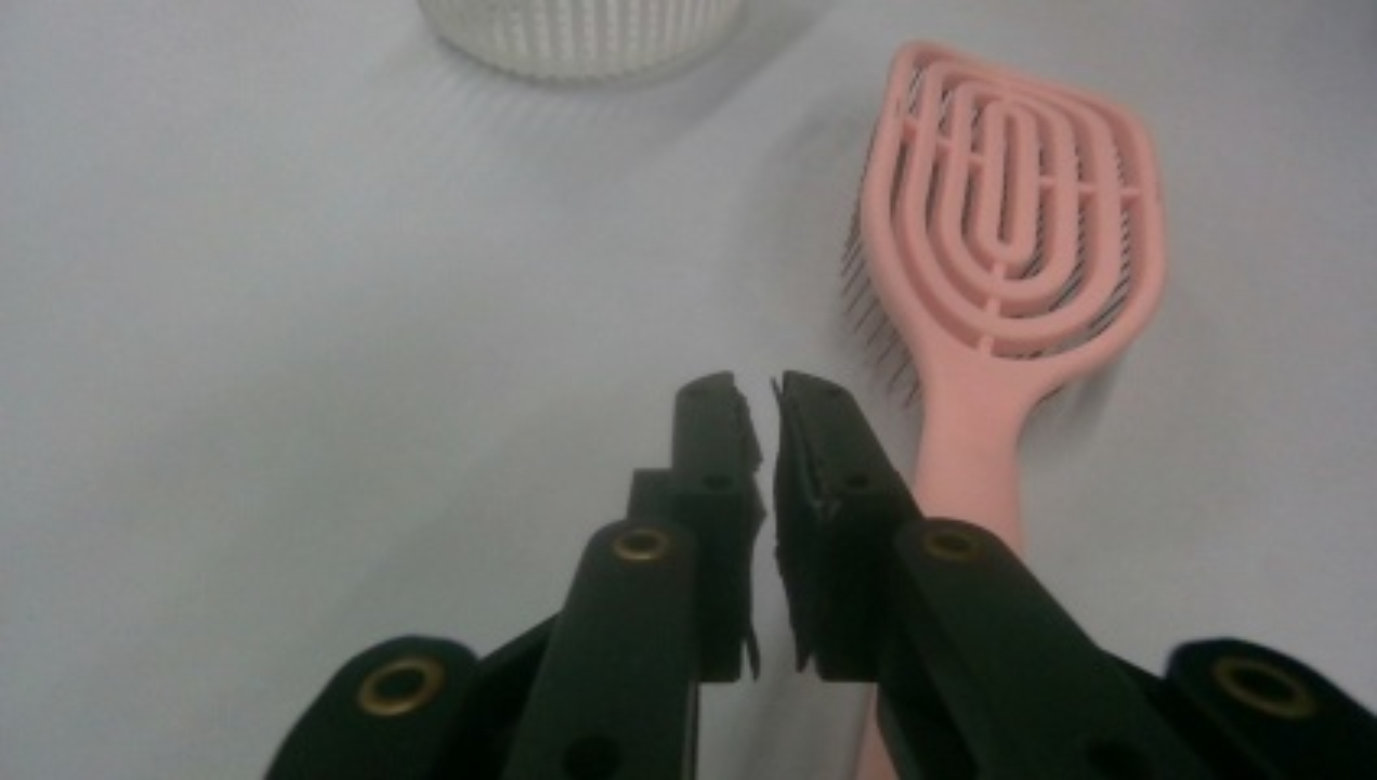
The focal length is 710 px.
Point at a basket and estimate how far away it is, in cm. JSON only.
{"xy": [579, 30], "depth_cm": 21.0}
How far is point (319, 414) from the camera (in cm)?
16.0
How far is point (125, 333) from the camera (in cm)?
16.7
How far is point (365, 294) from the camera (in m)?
0.179
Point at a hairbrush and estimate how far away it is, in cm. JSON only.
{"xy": [1005, 229], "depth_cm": 16.9}
